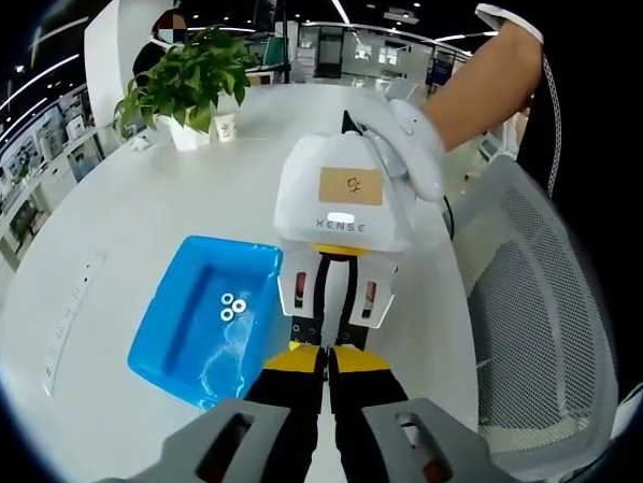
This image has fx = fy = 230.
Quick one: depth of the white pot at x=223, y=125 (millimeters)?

506 millimeters.

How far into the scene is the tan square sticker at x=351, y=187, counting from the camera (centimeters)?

8.8 centimeters.

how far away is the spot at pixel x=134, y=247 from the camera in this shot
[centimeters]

28.0 centimeters.

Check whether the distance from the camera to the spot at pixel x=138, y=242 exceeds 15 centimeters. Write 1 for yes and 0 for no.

1

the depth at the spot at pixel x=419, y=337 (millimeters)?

217 millimeters.

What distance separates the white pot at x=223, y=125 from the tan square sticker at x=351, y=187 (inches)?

22.7 inches.

